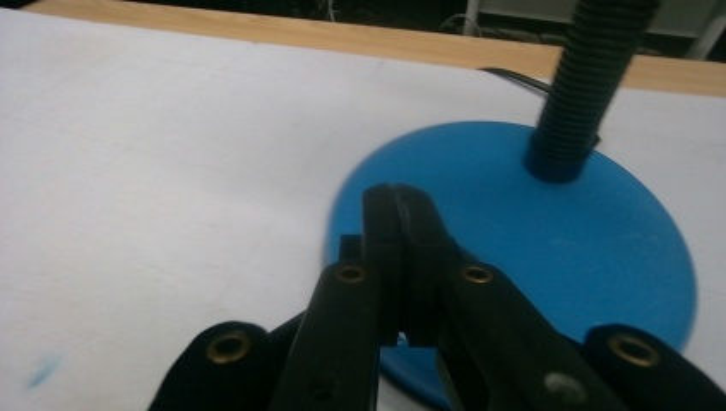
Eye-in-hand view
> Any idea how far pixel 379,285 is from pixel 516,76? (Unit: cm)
23
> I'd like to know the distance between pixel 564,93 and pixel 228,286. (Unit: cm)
15
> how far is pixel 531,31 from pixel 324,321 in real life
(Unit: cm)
166
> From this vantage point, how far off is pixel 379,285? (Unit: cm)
7
